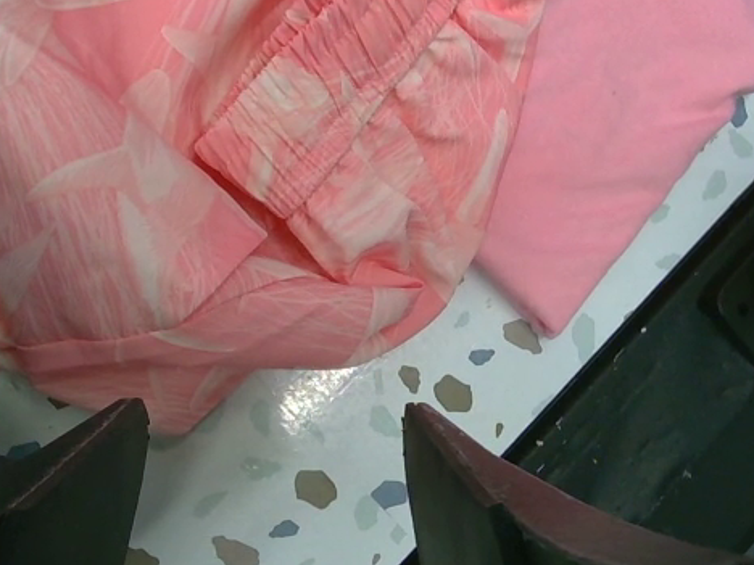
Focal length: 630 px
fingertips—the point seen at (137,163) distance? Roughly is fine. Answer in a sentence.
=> From the fingertips, the distance to the point seen at (137,163) comes to 8 cm.
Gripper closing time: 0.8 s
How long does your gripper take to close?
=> 0.8 s
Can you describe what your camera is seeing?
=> Two dark gripper fingers reach over a white speckled surface toward crumpled coral-pink patterned fabric and a plain pink cloth, with a black object at the lower right.
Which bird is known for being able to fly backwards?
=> The hummingbird
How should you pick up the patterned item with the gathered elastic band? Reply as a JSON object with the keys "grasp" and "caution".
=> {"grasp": "pinch a raised fold of the fabric between both fingers and lift slowly", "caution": "avoid snagging the thin cloth or dragging the plain fabric beside it"}
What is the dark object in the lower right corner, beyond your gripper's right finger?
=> It is a black, smooth object with a straight raised edge, possibly a tray or bin.
